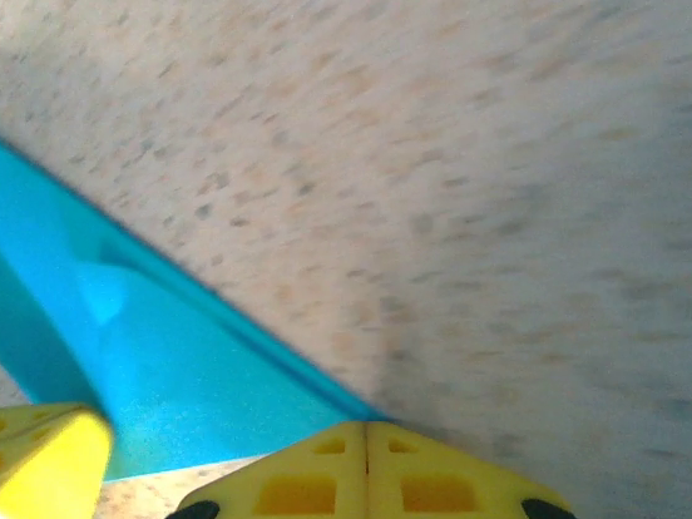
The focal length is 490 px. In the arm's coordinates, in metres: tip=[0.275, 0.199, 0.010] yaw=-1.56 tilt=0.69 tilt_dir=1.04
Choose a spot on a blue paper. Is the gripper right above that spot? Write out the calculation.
Blue paper: at (88, 316)
Where the gripper would land: (373, 445)
Gap right in the picture: about -0.105 m
Gap up in the picture: about 0.012 m
Picture right, in the arm's axes = (cos(yaw), sin(yaw)) = (cos(-1.56), sin(-1.56)) = (0.011, -1.000)
Picture up, in the arm's axes = (-sin(yaw), cos(yaw)) = (1.000, 0.011)
Move = gap right * picture right + gap up * picture up = -0.105 * (0.011, -1.000) + 0.012 * (1.000, 0.011) = (0.011, 0.105) m
New position = tip + move = (0.275, 0.199) + (0.011, 0.105) = (0.286, 0.304) m
Length of the move = sqrt(0.011^2 + 0.105^2) = 0.106 m
Lined up (within 0.02 m)? 0.106 >= 0.02, so no
